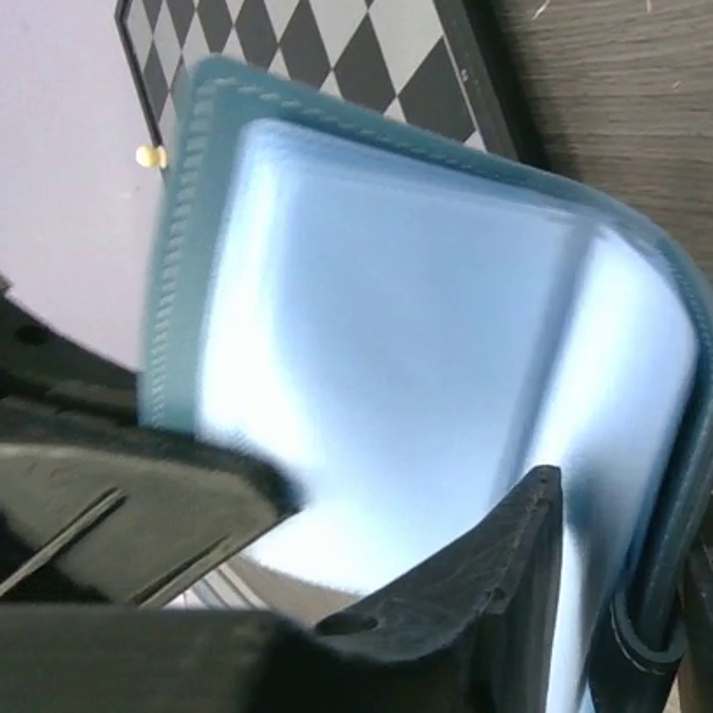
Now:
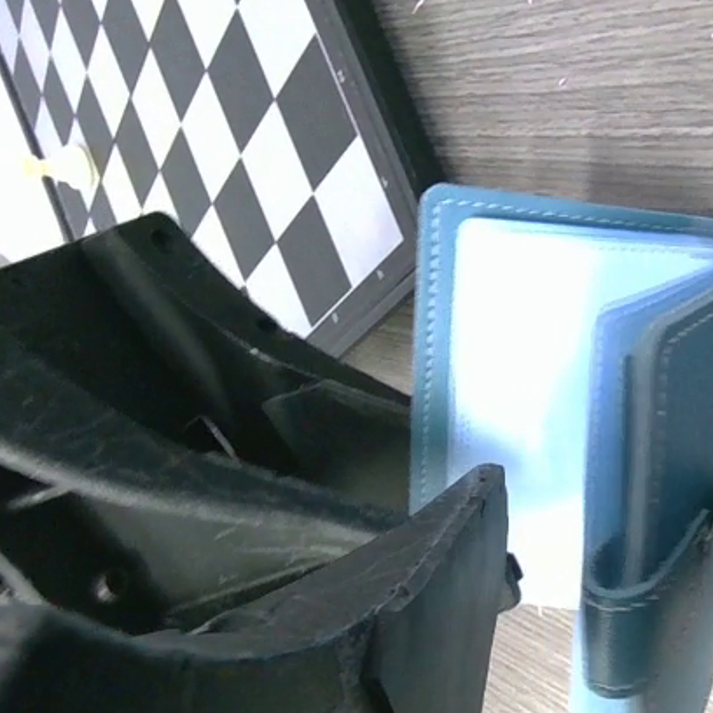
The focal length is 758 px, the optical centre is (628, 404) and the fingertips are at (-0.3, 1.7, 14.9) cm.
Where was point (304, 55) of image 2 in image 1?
[430, 55]
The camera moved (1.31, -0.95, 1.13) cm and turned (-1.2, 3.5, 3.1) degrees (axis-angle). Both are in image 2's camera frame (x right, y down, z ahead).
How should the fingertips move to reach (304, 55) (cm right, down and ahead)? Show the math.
Match in image 1: (430, 55)
Lens distortion: small
With the camera's turn undone = (430, 55) rotated by (1.2, -3.5, -3.1) degrees = (358, 42)
Shift in x = 358 - 304 = 54 px
Pixels from centre = 358 - 628 = -270 px
Depth = (focal length * move right - pixels from centre * move ahead) / shift = (758 * 1.31 - (-270) * 1.13) / 54 = (992.98 - (-305.1)) / 54 = 1298.08 / 54 = 24.0 cm
Right of the camera = (x - centre x) * depth / focal length = (304 - 628) * 24.0 / 758 = -10.3 cm
Down from the camera = (y - centre y) * depth / focal length = (55 - 404) * 24.0 / 758 = -11.1 cm
From the fingertips = (right, down, depth) - fingertips = (-10.3, -11.1, 24.0) - (-0.3, 1.7, 14.9) = (-10.0, -12.8, 9.1) cm
Between the fingers? no
